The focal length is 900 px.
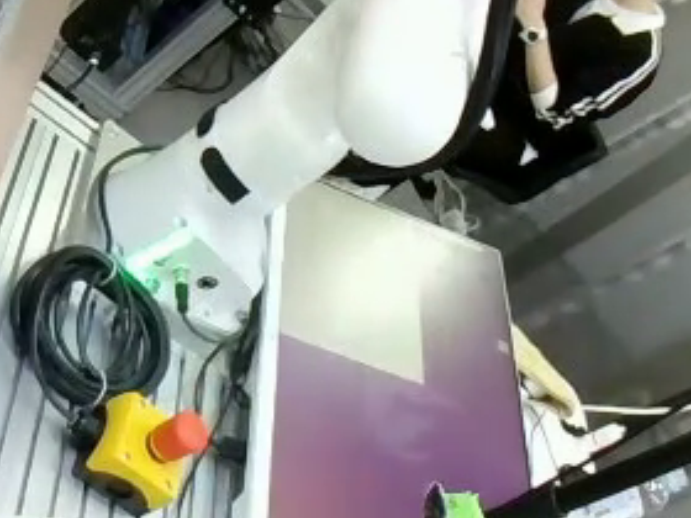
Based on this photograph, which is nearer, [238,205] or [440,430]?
[238,205]

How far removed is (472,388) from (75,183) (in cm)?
52.6

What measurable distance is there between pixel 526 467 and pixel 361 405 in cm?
24.8

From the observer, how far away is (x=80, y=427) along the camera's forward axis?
0.738 m

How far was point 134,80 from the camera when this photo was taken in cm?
207.0

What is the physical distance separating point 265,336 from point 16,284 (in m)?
0.284

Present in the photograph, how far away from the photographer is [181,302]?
2.905 ft

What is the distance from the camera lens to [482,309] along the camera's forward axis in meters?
1.183

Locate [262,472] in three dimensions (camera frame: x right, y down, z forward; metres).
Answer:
(-0.076, 0.201, 0.826)

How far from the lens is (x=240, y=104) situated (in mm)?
822

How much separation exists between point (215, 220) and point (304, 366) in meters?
0.200

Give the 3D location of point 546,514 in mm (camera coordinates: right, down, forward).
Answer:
(127, 154, 529)

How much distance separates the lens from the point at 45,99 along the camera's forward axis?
0.916 m

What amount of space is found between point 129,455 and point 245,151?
292 millimetres

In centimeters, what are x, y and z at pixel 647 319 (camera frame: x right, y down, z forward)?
(104.1, 19.4, 295.4)

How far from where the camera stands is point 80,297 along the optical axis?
2.627 feet

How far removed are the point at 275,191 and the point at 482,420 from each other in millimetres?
408

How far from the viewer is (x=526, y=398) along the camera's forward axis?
3.995 feet

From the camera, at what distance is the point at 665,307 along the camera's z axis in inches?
115.40
